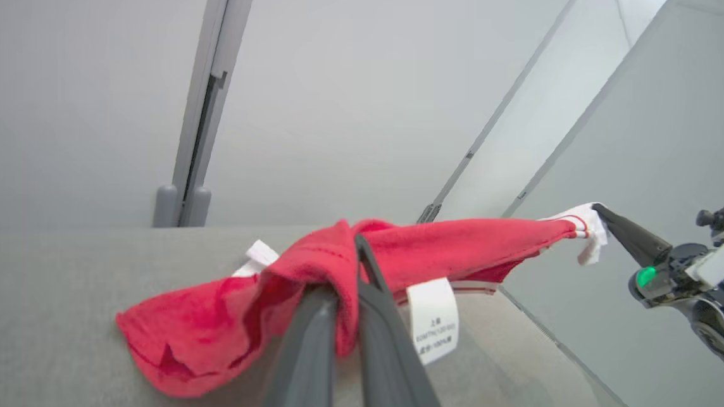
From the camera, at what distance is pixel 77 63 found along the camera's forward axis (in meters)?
0.450

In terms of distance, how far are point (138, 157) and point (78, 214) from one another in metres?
0.160

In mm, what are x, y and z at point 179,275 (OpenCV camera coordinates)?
(-209, 83, 343)

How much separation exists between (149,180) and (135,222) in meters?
0.102

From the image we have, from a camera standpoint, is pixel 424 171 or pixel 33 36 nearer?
pixel 33 36

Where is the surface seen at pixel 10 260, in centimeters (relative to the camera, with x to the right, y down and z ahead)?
(-35.1, 5.6, 27.9)

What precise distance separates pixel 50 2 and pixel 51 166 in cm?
25.5

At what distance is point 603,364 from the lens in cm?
102.6

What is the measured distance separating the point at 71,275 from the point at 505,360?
580mm

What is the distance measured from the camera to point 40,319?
0.797ft

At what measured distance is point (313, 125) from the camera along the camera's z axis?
771 mm

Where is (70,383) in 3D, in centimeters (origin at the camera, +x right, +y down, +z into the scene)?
(-22.3, 13.7, 21.3)

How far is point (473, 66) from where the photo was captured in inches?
39.05

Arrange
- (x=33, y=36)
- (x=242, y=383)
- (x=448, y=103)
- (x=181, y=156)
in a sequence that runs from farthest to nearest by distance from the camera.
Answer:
(x=448, y=103)
(x=181, y=156)
(x=33, y=36)
(x=242, y=383)

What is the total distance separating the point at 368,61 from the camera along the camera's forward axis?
0.764 meters

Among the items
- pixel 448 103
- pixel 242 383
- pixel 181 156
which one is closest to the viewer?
pixel 242 383

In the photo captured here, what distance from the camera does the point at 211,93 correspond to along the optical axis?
2.005 ft

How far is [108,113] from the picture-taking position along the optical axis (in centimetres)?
50.9

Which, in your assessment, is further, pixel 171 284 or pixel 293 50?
pixel 293 50

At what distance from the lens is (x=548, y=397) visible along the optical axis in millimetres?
446

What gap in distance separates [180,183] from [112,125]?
16.9cm

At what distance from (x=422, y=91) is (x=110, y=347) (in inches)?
35.78

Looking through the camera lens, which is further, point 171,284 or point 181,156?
point 181,156
